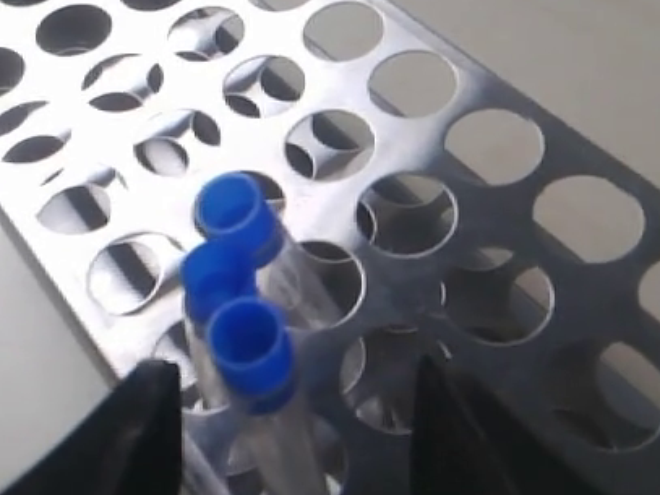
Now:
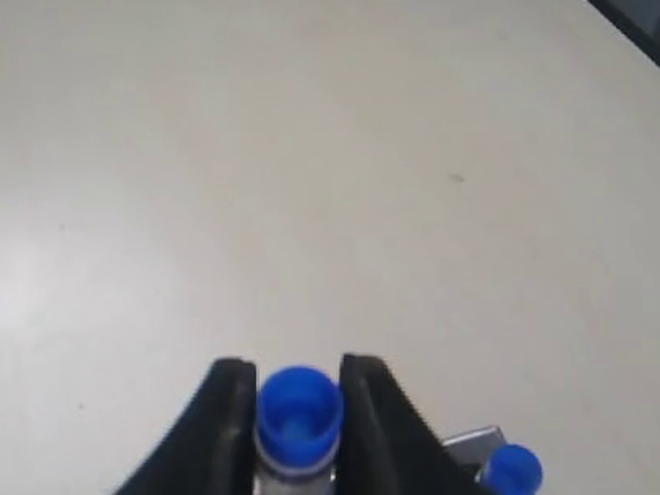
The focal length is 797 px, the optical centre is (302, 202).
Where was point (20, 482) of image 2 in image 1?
out of view
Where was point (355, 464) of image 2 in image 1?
on the gripper
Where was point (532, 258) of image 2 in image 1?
out of view
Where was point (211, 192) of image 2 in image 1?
out of view
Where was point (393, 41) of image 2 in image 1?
out of view
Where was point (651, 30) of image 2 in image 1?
out of view
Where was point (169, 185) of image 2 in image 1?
out of view
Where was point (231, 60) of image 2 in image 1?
out of view
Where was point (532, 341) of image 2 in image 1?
out of view
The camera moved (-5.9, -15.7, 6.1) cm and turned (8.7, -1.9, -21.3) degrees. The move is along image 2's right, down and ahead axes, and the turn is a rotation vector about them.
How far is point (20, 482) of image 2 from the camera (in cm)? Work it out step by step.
Match in image 1: out of view, so can't triangulate
Depth by eye ≈ 28.9 cm
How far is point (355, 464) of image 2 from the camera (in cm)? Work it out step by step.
Match in image 1: it moves with the camera, so can't triangulate
Depth by eye ≈ 9.7 cm
